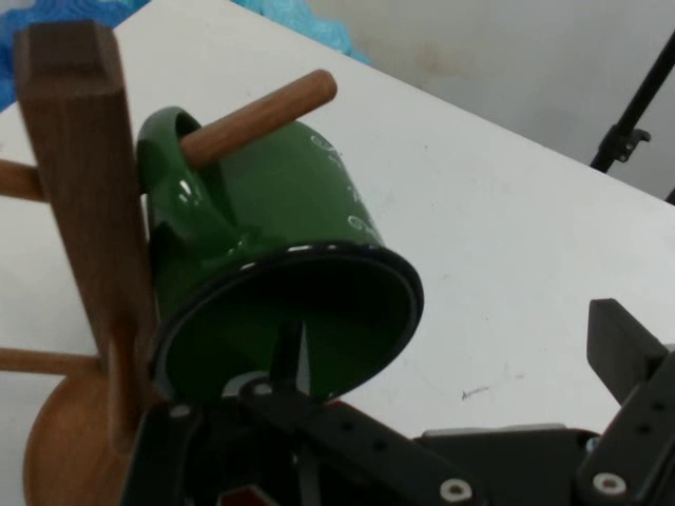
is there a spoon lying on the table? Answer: no, there's no spoon on the table.
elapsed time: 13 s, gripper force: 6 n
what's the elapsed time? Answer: 13 s
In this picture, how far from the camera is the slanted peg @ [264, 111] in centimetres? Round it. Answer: Looks like 17 cm.
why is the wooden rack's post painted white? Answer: it isn't painted white, the post is brown wood.
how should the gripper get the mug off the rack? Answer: grip it firmly and slide the handle off along the peg
